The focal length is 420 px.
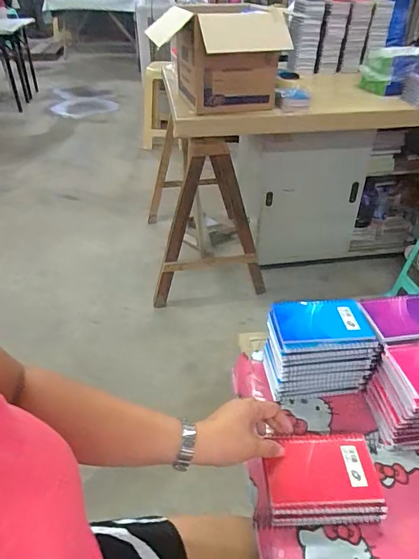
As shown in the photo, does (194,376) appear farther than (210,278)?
No

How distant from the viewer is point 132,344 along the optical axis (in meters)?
1.679

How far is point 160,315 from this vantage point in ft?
5.883

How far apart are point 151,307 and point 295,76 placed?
109.9 centimetres

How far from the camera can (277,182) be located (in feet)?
5.786

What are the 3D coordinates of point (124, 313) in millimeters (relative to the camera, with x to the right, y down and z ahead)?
(-363, 143, 1798)

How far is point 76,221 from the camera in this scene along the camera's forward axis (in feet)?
7.670

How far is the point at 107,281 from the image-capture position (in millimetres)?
1987

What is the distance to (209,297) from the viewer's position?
1868mm

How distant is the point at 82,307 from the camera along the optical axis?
1.827 m

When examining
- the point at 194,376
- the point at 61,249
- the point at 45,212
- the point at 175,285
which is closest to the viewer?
the point at 194,376

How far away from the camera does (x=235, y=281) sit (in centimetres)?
188.9

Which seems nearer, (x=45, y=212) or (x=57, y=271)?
(x=57, y=271)

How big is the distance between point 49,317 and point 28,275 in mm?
325

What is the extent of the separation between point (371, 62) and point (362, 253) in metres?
0.888

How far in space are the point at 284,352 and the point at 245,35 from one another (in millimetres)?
930

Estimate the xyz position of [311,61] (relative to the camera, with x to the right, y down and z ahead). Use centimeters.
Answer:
(43.8, -93.5, 174.2)

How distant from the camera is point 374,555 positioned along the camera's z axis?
19.23 inches

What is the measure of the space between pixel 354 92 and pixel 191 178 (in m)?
0.772

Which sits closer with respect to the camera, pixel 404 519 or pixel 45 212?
pixel 404 519

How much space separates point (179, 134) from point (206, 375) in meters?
0.882

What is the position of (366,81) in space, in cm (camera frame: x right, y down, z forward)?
(61.9, -77.9, 159.9)

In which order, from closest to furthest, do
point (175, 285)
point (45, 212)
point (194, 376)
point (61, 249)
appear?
point (194, 376) → point (175, 285) → point (61, 249) → point (45, 212)
